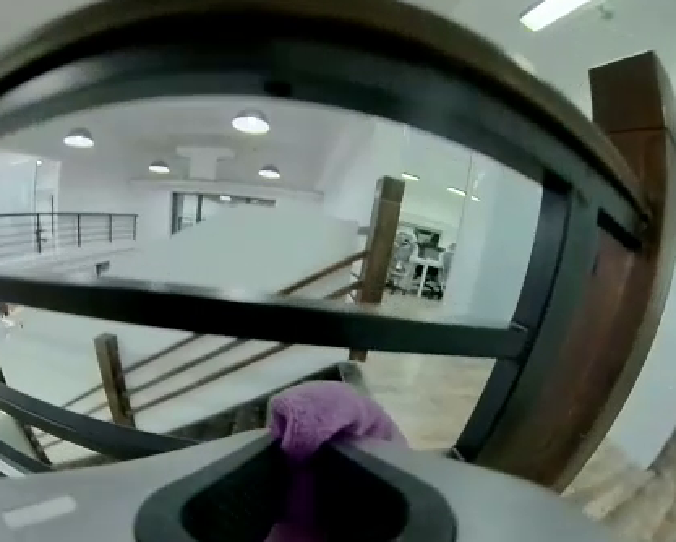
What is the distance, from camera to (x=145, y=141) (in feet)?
16.403

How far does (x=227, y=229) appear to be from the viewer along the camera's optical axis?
1491 mm

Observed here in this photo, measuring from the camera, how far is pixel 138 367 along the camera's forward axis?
1.406 meters

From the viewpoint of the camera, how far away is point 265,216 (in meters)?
1.524

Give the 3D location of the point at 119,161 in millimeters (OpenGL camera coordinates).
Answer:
(-5782, 3296, -4978)

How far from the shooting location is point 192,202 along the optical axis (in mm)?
6849

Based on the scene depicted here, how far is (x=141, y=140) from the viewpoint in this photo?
192.53 inches

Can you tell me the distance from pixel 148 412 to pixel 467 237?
3.823 m

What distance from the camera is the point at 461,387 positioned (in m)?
1.522

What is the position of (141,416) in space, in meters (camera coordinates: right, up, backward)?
(-1.687, -1.215, -1.454)

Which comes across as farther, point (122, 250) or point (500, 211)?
point (122, 250)

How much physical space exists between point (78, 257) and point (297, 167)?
5.899 metres

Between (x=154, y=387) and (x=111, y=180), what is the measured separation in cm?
666.1

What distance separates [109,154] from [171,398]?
6886 mm

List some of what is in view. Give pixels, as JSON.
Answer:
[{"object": "cloth", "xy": [307, 503]}]

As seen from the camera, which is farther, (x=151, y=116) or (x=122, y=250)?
(x=122, y=250)

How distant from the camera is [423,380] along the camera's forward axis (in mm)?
1541

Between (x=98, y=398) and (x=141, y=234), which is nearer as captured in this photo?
(x=98, y=398)
